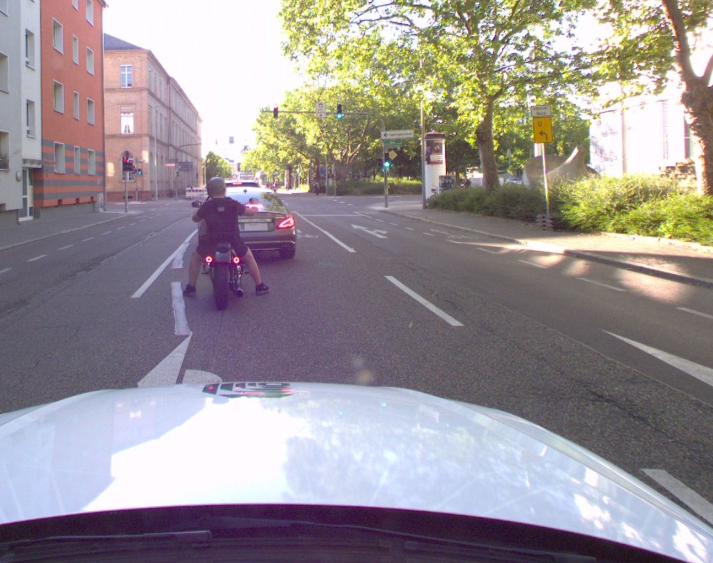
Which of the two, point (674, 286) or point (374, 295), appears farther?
point (674, 286)

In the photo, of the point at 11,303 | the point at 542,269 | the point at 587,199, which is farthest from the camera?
the point at 587,199

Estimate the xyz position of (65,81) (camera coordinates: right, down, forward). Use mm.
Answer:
(-13444, -8963, 21570)

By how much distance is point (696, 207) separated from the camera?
485 inches

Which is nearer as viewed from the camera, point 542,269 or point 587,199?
point 542,269

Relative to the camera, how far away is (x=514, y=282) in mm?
8837

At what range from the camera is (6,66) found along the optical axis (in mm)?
15822

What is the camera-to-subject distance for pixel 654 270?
1033cm

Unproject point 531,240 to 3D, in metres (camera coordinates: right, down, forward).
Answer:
(4.01, -1.08, 14.07)

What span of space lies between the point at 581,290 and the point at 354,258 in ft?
13.2

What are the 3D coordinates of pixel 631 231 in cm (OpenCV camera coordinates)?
(609, -129, 1397)

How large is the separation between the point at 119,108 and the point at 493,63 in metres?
34.7

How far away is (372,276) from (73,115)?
21.1 metres

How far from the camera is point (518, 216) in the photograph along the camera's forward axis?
1904cm

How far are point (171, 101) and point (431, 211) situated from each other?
4202 centimetres

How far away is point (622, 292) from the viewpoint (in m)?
8.36

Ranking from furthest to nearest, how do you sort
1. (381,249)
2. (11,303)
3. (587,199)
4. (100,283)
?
(587,199)
(381,249)
(100,283)
(11,303)

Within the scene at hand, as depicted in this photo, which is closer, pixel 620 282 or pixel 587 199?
pixel 620 282

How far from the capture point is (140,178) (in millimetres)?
44668

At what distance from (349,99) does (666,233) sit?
3883 centimetres

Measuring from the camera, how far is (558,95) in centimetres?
2160

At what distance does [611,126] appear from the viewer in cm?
3511

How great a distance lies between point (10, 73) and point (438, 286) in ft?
56.1
